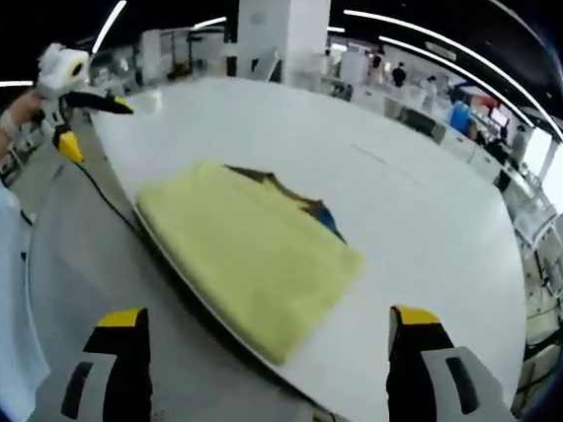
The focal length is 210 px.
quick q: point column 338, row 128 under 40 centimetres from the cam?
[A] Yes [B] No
[B]

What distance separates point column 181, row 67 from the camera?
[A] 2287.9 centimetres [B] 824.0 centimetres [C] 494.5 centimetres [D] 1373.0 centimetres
[C]

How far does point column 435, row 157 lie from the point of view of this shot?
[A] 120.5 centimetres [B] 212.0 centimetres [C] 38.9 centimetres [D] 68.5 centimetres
[D]

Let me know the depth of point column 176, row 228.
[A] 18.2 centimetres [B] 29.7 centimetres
[B]

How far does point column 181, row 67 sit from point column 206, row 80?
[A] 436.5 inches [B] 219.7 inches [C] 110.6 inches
[B]

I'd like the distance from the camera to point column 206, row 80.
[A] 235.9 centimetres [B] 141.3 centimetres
[B]

